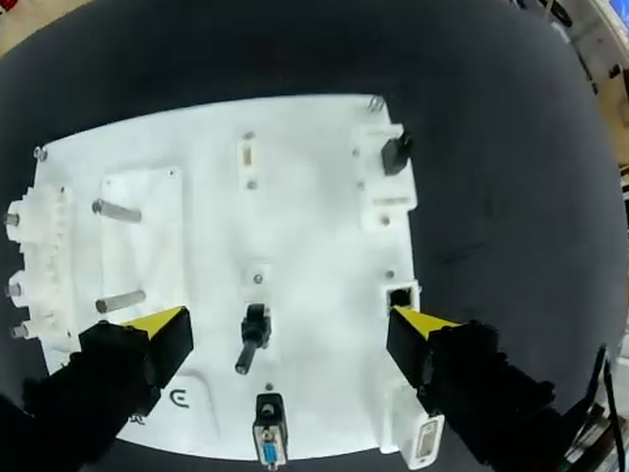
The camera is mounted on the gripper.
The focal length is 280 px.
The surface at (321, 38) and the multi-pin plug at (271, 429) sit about 10.3 in from each other.
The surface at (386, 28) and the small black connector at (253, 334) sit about 9.9 in from each other.
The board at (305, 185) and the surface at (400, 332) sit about 4.0 in from each other.
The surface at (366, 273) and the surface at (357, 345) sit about 1.8 in from each other.
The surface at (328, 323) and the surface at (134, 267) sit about 4.9 in from each other.
